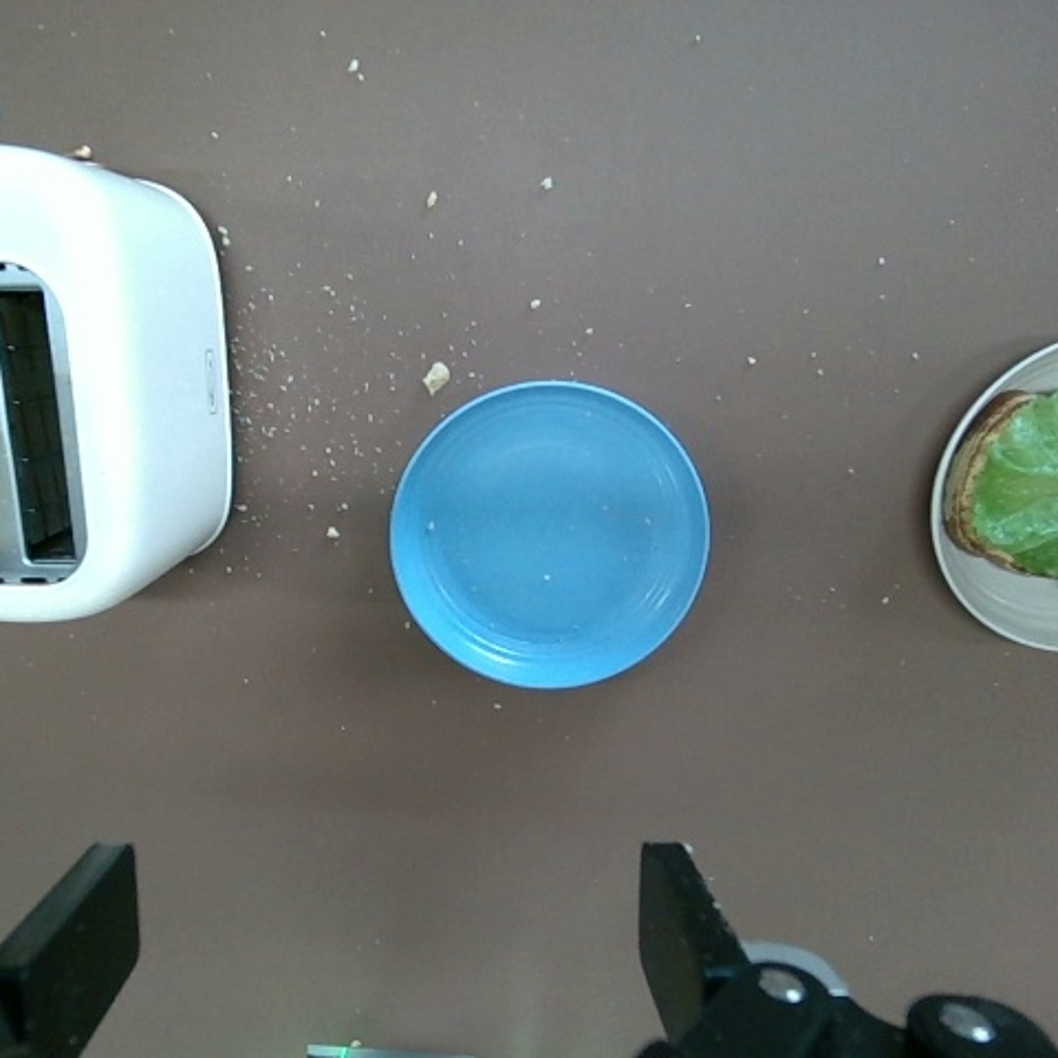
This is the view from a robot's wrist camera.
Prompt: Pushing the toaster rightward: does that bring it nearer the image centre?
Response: yes

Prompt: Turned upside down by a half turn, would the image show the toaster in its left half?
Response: no

